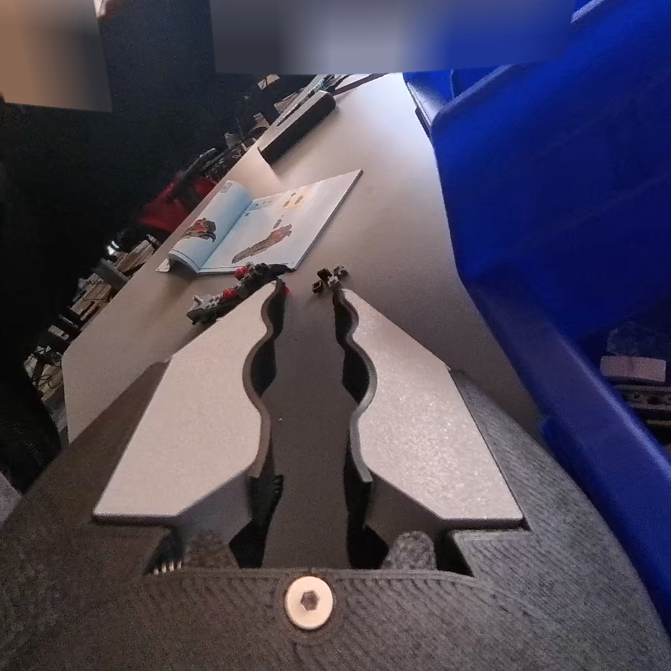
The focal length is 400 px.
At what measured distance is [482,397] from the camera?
91 mm

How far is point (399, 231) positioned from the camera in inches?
11.17

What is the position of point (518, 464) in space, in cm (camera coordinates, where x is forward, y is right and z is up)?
(7.7, 3.3, -2.3)

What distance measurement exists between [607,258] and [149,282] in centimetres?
59.0

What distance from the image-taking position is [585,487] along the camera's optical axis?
0.093 meters

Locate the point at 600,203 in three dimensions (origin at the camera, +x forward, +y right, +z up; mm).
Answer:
(128, 81, 41)

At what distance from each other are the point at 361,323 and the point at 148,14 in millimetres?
282

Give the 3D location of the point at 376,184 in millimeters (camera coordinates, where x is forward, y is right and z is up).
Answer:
(349, 34, 132)

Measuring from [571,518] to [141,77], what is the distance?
0.353 m

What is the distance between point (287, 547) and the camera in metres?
0.182

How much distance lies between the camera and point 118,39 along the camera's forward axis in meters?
0.257

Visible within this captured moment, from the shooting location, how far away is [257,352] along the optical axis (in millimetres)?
99

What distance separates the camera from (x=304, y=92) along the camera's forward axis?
73.2 cm

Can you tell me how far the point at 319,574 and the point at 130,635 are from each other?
0.077ft

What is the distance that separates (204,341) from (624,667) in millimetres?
93

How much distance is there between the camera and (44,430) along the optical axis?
30.3 cm

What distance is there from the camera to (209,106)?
0.321 meters
